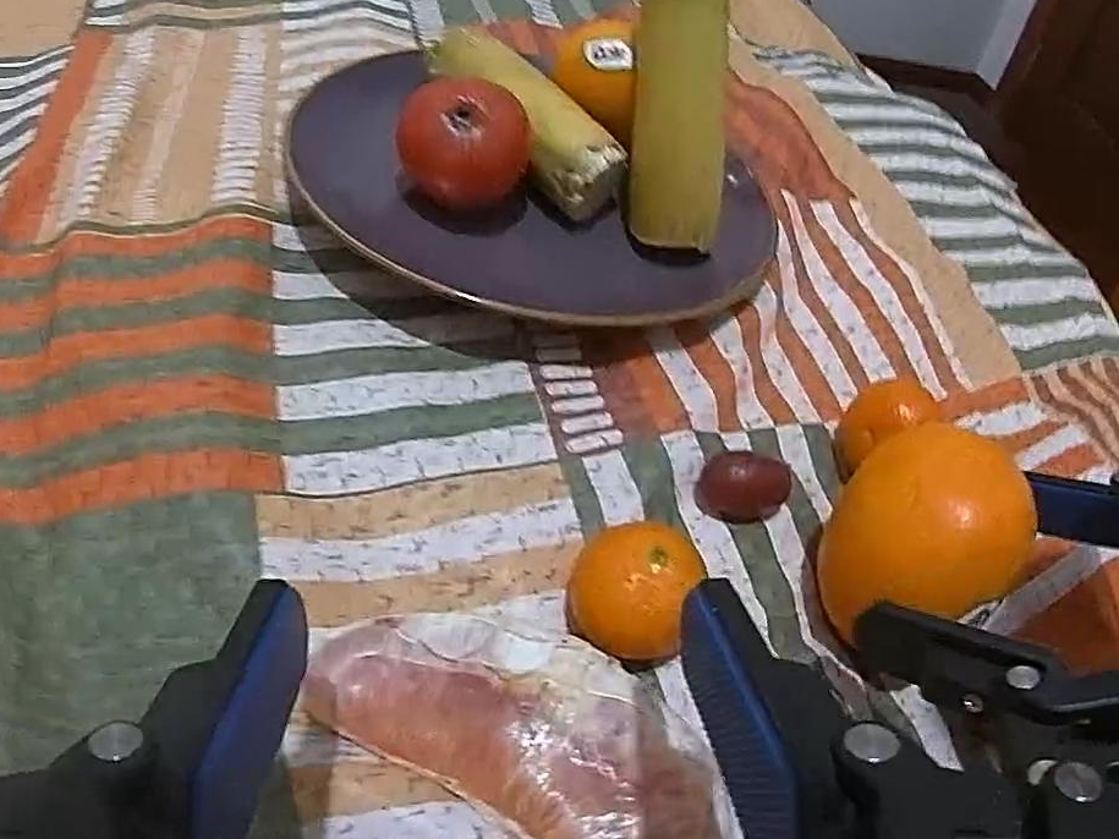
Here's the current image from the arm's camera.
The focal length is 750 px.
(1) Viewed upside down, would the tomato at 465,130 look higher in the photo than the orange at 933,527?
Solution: No.
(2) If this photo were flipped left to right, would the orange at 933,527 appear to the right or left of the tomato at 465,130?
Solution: Left.
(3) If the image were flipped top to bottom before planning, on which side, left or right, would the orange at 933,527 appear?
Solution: Right.
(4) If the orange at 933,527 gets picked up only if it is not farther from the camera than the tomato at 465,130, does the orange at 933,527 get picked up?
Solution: Yes.
